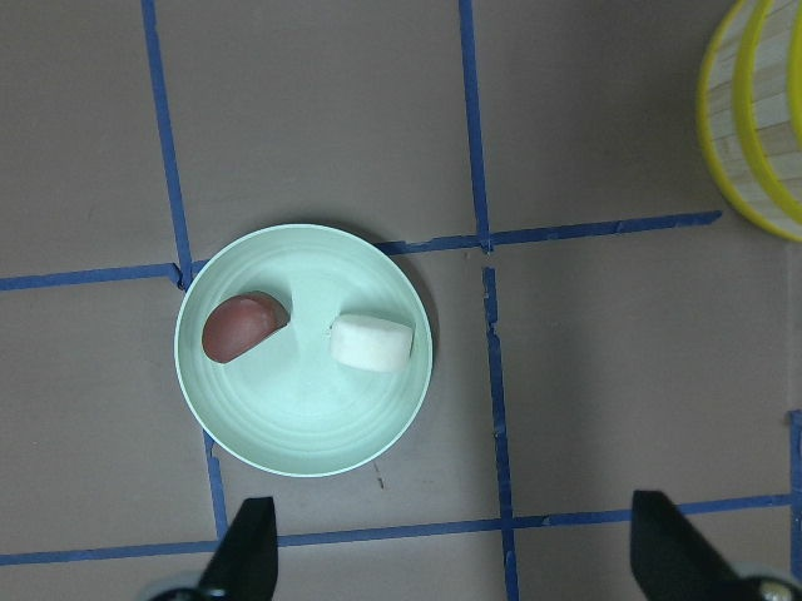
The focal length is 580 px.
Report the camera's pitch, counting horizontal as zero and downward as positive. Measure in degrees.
about 83 degrees
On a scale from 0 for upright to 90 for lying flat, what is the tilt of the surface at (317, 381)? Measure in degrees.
about 89 degrees
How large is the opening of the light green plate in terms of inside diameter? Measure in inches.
about 7.5 inches
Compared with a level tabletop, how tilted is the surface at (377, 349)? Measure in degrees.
about 6 degrees
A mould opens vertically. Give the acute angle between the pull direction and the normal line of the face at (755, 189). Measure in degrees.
about 84 degrees
